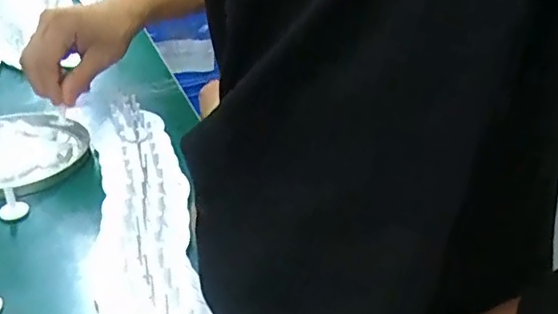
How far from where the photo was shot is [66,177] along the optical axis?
0.492 m

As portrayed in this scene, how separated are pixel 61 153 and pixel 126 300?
0.214 m

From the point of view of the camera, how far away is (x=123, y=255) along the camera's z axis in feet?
1.220

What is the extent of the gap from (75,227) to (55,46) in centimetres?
16.3

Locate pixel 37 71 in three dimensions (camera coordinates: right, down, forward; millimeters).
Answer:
(-208, -74, 491)

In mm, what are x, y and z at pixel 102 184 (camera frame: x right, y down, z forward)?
(-147, 23, 474)

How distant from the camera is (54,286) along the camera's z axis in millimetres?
376

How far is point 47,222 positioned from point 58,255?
0.154 feet

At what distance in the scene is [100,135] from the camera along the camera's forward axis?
1.732 ft

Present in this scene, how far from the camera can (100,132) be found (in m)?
0.532

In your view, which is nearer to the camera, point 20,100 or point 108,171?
point 108,171

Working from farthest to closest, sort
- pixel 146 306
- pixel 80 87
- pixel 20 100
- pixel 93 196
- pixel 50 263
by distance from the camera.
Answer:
pixel 20 100, pixel 80 87, pixel 93 196, pixel 50 263, pixel 146 306

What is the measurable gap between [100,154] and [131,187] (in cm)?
9.9

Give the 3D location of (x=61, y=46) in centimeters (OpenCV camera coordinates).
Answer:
(-18.7, -9.5, 48.9)

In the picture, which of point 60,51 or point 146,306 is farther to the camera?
point 60,51

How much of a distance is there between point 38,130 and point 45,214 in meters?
0.127

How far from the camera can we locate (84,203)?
0.458 m

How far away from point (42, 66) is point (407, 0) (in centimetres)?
37.9

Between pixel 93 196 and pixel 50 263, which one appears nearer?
pixel 50 263

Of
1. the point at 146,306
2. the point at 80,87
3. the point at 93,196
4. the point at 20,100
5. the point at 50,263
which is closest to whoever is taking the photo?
the point at 146,306

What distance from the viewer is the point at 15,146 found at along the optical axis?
0.523 metres

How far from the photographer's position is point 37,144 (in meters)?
0.525

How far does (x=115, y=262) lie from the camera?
0.371m
